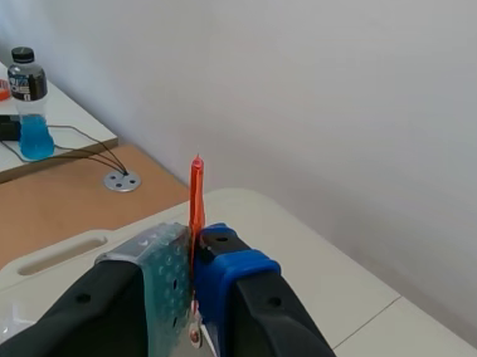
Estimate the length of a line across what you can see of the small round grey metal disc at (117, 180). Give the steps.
Real size ≈ 7.7 cm
Opposite edges: (103, 179), (140, 184)
Size in pixels = sqrt((140 - 103)^2 + (184 - 179)^2) = 37 px
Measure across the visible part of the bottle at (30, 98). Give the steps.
Real size ≈ 23.1 cm
Opposite edges: (21, 46), (41, 159)
Size in pixels = sqrt((41 - 21)^2 + (159 - 46)^2) = 115 px
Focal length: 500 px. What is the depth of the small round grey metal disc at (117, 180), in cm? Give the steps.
Distance = focal length * real size / size in pixels = 500 * 7.7 / 37 = 104.1 cm
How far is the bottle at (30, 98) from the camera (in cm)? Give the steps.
Distance = focal length * real size / size in pixels = 500 * 23.1 / 115 = 100.4 cm
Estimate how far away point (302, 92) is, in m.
0.735
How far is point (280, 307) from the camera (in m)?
0.091
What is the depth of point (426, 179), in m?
0.644
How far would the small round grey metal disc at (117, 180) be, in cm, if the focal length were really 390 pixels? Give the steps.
Distance = focal length * real size / size in pixels = 390 * 7.7 / 37 = 81.2 cm
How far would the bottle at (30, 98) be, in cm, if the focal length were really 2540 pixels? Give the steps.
Distance = focal length * real size / size in pixels = 2540 * 23.1 / 115 = 510.2 cm
